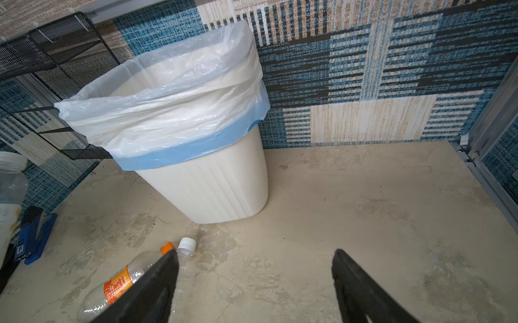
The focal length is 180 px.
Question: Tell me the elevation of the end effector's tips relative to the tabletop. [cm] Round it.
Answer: I'd estimate 25 cm.

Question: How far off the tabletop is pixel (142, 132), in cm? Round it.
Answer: Its height is 26 cm.

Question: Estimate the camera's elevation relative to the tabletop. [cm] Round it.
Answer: It's 35 cm up.

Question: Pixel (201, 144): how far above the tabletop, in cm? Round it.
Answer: Its height is 23 cm.

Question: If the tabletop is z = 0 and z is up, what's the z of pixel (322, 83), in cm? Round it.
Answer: It's 15 cm up.

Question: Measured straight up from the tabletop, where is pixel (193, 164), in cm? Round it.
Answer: It's 19 cm up.

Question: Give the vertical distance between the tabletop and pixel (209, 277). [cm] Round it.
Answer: Its height is 0 cm.

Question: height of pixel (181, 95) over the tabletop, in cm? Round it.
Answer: It's 29 cm up.

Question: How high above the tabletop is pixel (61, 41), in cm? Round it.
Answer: It's 35 cm up.

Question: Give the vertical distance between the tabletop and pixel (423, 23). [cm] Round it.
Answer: Its height is 23 cm.

